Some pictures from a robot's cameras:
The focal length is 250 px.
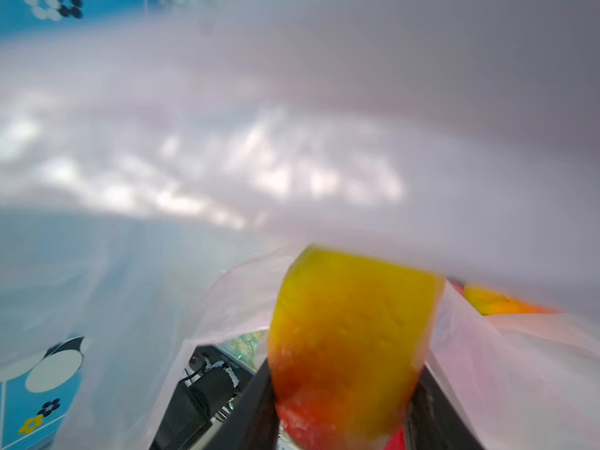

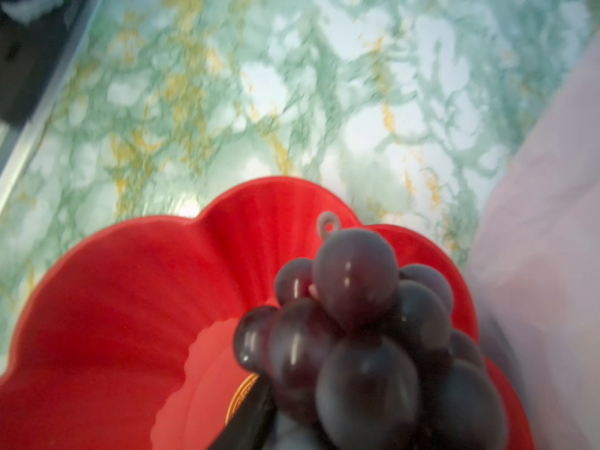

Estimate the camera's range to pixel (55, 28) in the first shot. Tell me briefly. 43.3 centimeters, roughly.
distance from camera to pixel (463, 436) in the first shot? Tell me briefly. Roughly 5.3 centimeters.
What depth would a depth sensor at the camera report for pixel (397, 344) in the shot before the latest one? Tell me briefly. Pixel (397, 344) in the shot before the latest one sits about 5.8 centimeters away.
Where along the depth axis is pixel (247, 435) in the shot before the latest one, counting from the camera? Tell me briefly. Around 6.6 centimeters.
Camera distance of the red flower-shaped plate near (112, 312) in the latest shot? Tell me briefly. It's roughly 13.5 centimeters from the lens.
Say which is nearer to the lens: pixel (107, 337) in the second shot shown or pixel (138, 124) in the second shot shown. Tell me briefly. That's pixel (107, 337) in the second shot shown.
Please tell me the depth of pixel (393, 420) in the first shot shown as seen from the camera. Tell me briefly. Around 6.7 centimeters.
